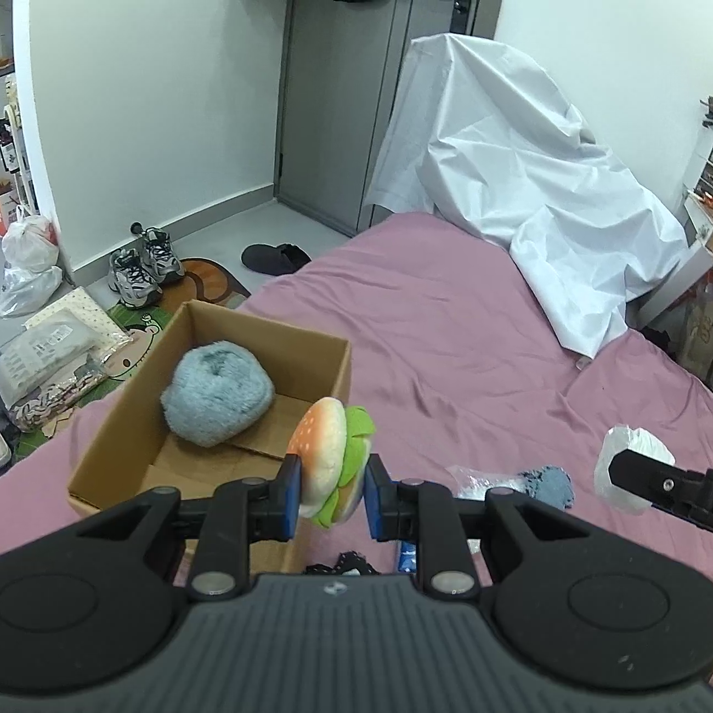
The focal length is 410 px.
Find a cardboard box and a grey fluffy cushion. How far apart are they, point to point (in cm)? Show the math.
Cardboard box: at (133, 456), depth ~ 29.6 cm
Grey fluffy cushion: at (221, 389), depth ~ 30.7 cm
Difference in the image plane ~ 9.3 cm
Depth difference = 30.7 - 29.6 = 1.1 cm
Total distance = sqrt(difference in the image plane**2 + depth difference**2) = sqrt(9.3**2 + 1.1**2) = 9.4 cm
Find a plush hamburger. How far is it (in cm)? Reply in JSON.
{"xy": [330, 441], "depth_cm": 13.7}
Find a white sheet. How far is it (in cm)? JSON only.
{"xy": [486, 145], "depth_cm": 65.2}
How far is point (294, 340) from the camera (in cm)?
34.2
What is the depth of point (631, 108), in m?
0.634
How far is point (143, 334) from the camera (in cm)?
104.3
